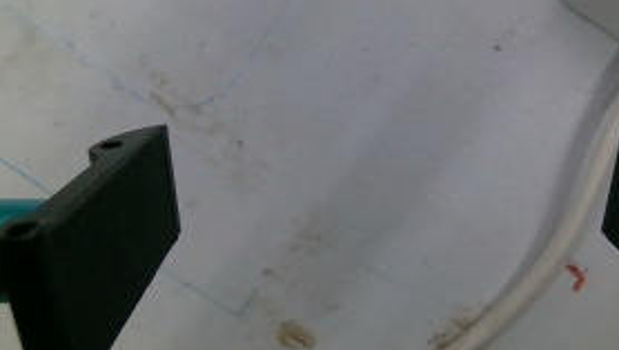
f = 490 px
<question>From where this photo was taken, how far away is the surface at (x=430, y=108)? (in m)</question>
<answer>0.181 m</answer>
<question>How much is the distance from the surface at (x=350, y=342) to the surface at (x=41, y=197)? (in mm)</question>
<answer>138 mm</answer>
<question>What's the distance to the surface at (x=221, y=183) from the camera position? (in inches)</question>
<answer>7.7 in</answer>
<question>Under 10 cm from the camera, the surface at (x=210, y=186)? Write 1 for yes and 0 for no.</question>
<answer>0</answer>
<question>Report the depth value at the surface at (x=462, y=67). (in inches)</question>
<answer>7.0 in</answer>
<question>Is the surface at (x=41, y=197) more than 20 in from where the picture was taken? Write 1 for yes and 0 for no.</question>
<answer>0</answer>
